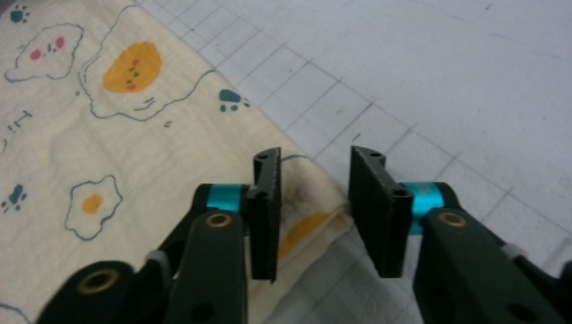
Of the hem near (317, 203) and the spot at (445, 254), the more remote from the camera is the hem near (317, 203).
Measured point to point, the hem near (317, 203) and the spot at (134, 195) are 8.9 centimetres apart.
Along the camera's viewing axis, the spot at (215, 54) is 16.1 centimetres out.
The spot at (286, 128) appears at a camera distance of 12.9 centimetres.
In terms of distance to the camera, between the spot at (352, 297) and the spot at (379, 69) the larger belongs to the spot at (379, 69).
The z-distance from the camera to the spot at (134, 195) is 13.2 centimetres.
From the lens, the spot at (178, 105) is about 14.5 centimetres away.
